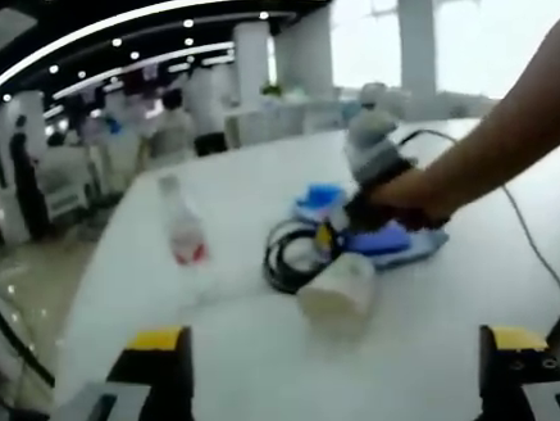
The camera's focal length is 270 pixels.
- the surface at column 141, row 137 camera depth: 77.7 in.
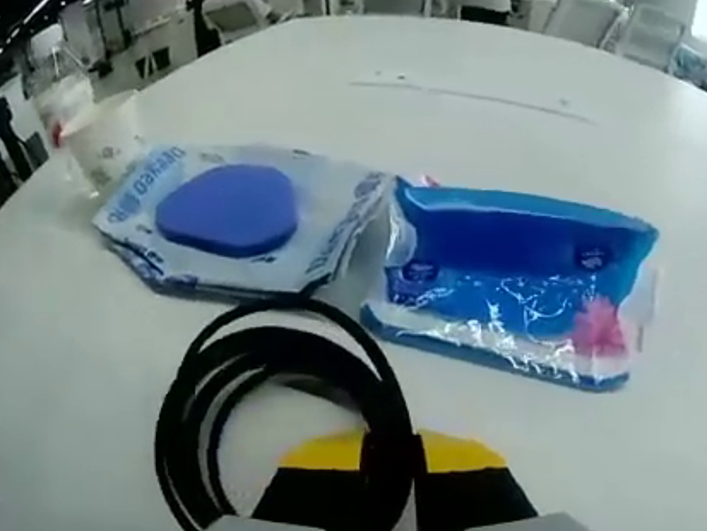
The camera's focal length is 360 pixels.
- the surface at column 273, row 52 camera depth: 22.6 in.
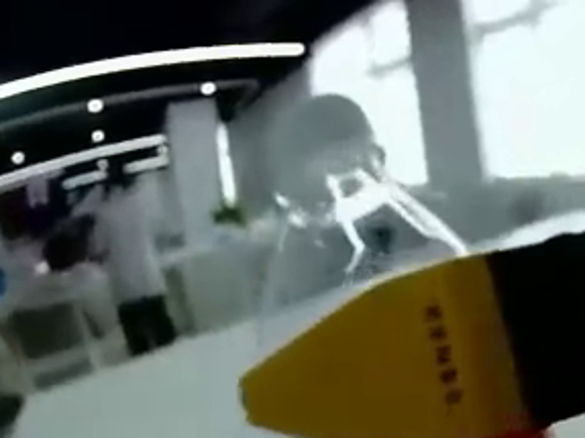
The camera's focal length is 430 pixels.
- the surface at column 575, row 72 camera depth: 83.5 in.
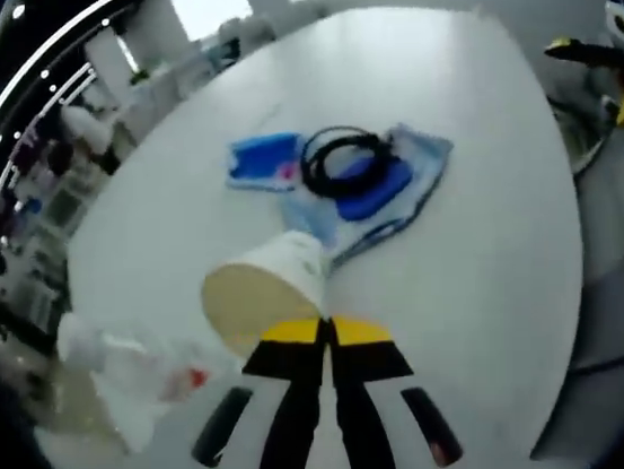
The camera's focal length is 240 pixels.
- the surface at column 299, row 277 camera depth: 4.6 in.
